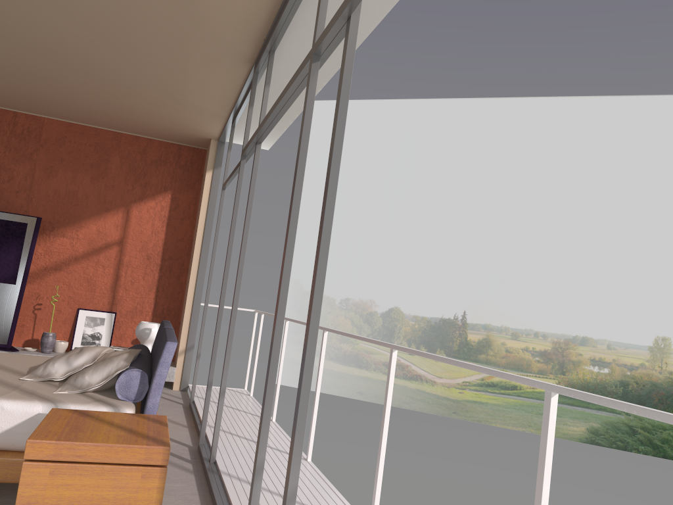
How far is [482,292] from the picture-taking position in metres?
22.5

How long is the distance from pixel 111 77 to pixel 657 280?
20060 mm

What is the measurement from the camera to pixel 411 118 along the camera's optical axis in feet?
80.5

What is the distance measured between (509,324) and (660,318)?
5.02 meters

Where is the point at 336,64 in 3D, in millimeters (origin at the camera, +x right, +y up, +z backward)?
(-3, 1499, -4656)

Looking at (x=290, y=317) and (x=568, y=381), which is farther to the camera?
(x=290, y=317)

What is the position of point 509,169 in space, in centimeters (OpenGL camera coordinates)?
(673, 322, -2273)

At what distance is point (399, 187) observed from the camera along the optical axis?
24.3 meters

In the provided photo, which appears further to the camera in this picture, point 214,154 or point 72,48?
point 214,154

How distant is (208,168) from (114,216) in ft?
4.57

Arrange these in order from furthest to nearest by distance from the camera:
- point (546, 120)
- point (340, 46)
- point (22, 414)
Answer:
point (546, 120) > point (340, 46) > point (22, 414)

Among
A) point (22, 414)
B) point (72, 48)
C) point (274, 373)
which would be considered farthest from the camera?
point (72, 48)

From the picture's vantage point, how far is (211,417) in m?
5.52

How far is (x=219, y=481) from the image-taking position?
12.2ft

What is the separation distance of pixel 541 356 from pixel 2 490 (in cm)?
2056

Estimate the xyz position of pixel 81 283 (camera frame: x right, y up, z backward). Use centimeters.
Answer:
(-323, -39, -738)

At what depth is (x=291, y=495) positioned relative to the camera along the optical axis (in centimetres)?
210

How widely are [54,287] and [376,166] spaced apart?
18731mm

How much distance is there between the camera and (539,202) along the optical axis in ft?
72.6

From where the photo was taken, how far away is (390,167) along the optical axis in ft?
80.6

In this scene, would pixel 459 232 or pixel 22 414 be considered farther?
pixel 459 232

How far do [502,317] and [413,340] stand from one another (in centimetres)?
359

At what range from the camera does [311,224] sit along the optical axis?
1007 inches
